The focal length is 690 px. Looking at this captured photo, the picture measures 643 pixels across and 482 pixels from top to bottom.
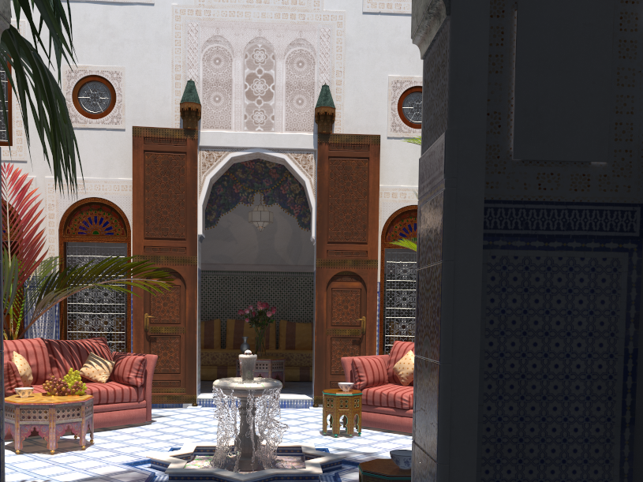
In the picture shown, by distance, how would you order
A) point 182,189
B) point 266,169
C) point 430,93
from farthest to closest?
1. point 266,169
2. point 182,189
3. point 430,93

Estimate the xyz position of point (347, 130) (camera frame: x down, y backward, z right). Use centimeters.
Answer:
(-99, -662, 24)

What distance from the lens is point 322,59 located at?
262 inches

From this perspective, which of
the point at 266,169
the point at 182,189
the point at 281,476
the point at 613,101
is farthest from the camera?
the point at 266,169

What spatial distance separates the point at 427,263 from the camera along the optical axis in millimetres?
1721

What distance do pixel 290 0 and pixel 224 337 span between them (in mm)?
3962

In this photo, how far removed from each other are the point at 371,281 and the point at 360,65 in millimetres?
1969

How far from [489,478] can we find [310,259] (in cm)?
702

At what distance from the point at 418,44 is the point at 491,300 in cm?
69

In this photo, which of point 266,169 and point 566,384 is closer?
point 566,384

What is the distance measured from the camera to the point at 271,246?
8.77 metres

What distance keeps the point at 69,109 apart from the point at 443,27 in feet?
17.9

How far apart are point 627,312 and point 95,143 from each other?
5502mm

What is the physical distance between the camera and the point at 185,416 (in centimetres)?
570

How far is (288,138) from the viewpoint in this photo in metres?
6.55

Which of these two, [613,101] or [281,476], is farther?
[281,476]

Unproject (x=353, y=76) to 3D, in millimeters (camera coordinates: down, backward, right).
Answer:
(-1476, -6672, 294)

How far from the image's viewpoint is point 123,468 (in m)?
3.74

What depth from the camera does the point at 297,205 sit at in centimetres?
680

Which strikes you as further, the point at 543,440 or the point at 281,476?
the point at 281,476

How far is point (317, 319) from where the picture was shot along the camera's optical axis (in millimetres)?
6346

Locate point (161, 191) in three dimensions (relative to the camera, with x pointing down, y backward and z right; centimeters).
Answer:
(-43, -635, -144)

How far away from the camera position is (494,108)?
1898mm
